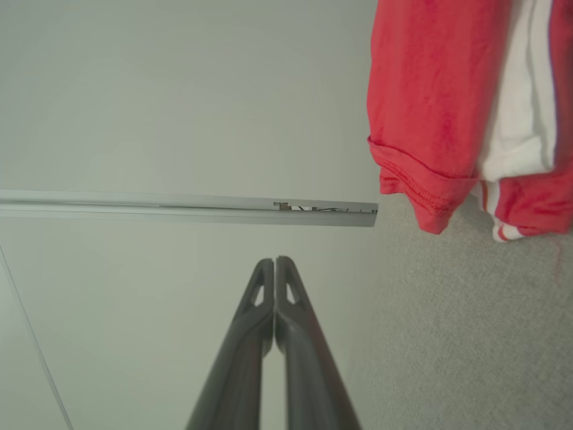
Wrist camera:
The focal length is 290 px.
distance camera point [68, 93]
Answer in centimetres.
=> 63.0 cm
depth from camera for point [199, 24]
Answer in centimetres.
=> 60.2 cm
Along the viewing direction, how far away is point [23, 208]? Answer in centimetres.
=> 70.0 cm
